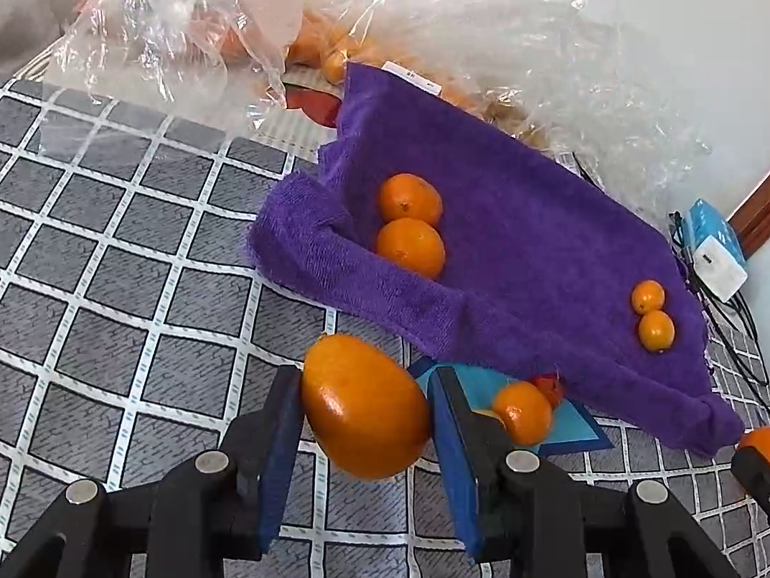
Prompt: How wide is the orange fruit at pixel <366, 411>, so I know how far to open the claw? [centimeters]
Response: 3.9

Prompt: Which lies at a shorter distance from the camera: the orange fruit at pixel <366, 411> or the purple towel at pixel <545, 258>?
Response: orange fruit

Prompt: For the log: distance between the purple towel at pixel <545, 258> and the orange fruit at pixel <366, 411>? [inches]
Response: 10.5

